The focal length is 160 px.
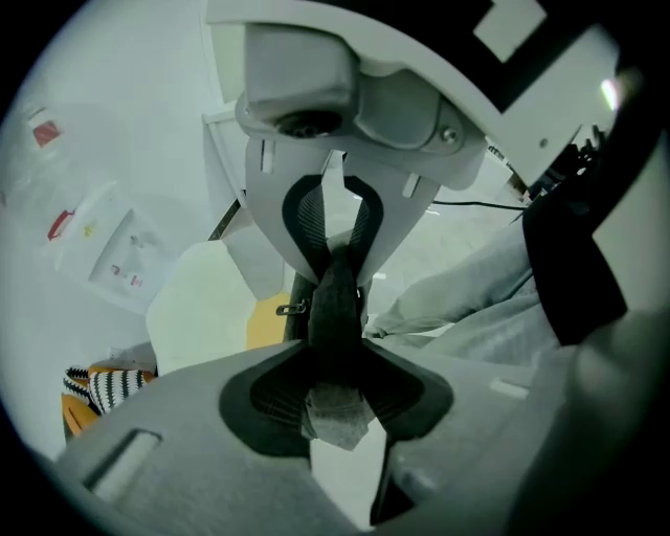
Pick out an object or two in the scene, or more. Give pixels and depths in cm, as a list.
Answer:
- dark grey strap (337, 274): 9.6 cm

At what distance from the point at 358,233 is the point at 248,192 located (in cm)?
7.8

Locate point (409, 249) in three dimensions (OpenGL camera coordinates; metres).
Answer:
(0.576, 0.123, -1.170)

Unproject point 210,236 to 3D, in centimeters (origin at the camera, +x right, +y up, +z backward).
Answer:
(-94.7, 22.1, -99.8)

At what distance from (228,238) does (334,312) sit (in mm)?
678

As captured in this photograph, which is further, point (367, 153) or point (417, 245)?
point (417, 245)

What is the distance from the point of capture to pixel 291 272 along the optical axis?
75.3cm

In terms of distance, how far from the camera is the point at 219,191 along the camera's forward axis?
979 millimetres

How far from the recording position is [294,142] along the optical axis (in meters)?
0.063

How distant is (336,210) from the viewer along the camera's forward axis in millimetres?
1226

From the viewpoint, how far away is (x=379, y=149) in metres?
0.061

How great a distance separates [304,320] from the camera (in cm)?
10.6

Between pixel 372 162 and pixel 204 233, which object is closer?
pixel 372 162

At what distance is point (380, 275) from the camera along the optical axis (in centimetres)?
104.9

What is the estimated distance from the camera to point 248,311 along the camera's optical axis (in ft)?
2.165

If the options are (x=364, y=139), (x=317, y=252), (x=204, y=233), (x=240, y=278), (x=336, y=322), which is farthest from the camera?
(x=204, y=233)

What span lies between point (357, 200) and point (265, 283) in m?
1.037

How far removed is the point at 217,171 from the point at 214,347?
1.159 metres
